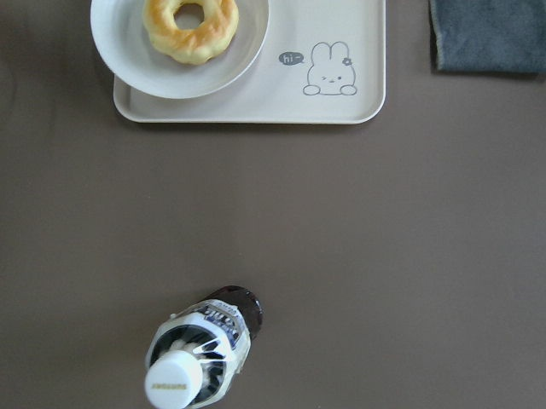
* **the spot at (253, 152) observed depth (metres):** 0.448
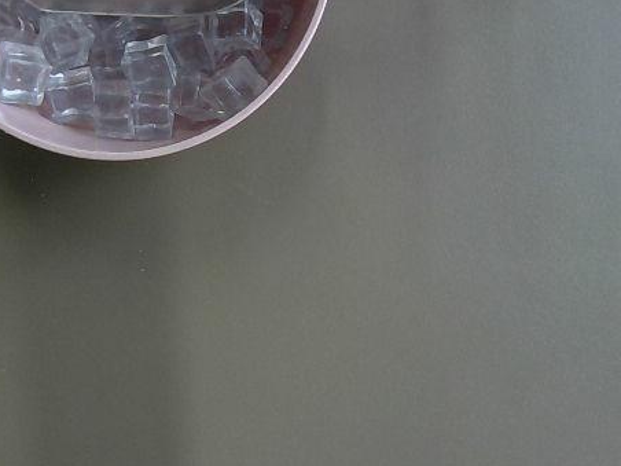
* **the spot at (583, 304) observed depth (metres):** 0.401
